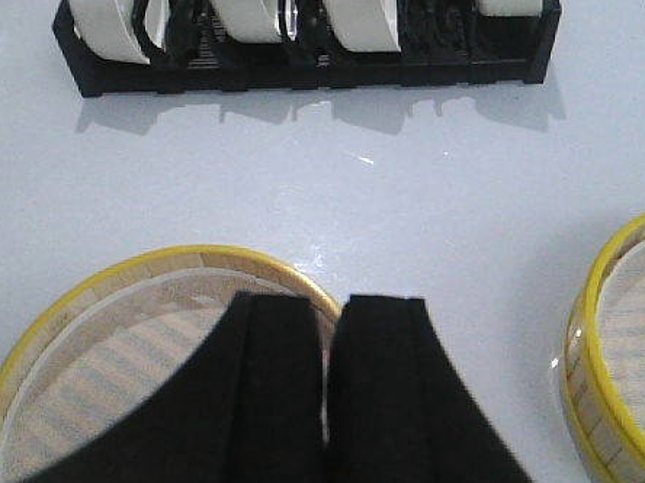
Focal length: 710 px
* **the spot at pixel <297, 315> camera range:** 0.110 m.
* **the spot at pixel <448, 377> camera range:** 0.095 m.
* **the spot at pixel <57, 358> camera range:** 0.447 m.
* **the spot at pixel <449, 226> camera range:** 0.525 m.
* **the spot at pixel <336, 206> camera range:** 0.540 m.
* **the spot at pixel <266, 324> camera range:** 0.107 m.
